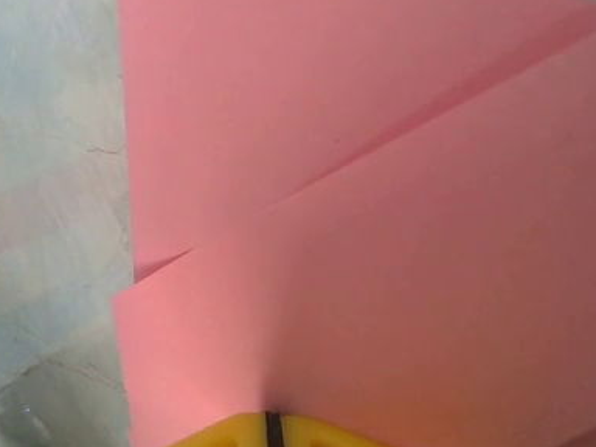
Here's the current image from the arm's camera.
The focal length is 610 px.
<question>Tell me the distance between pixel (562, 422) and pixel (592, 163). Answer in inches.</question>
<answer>About 1.1 inches</answer>
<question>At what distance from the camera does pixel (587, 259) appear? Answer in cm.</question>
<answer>About 5.3 centimeters</answer>
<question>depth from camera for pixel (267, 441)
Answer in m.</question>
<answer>About 0.080 meters</answer>
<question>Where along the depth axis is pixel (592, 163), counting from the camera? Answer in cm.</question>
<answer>About 5.0 centimeters</answer>
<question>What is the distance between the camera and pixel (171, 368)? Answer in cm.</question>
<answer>About 10.8 centimeters</answer>
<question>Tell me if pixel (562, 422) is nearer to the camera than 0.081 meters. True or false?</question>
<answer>True</answer>
